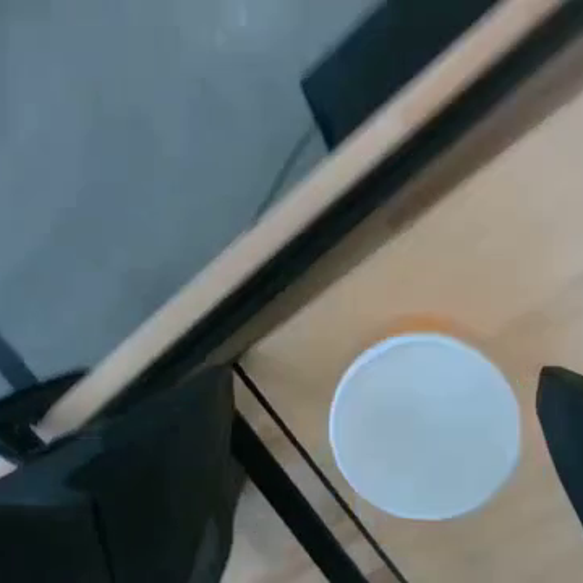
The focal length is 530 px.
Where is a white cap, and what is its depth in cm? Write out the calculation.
Location: (425, 425)
Edges: (355, 358), (493, 495)
Size in the image = sqrt((493 - 355)**2 + (495 - 358)**2) = 194 px
True size ~ 4.7 cm
Distance = focal length * true size / size in the image = 530 * 4.7 / 194 = 12.8 cm
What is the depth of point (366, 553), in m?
0.201
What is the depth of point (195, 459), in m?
0.085
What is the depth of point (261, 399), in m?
0.202
